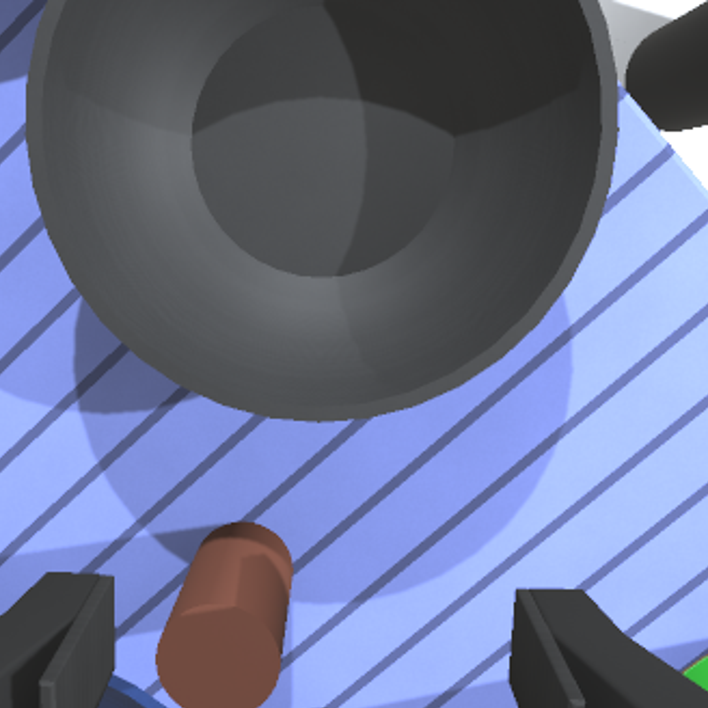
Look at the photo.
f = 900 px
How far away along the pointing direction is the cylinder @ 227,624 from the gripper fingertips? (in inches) 0.4
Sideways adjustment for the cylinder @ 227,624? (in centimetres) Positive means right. -1.6
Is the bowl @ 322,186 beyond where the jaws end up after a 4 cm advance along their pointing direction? yes
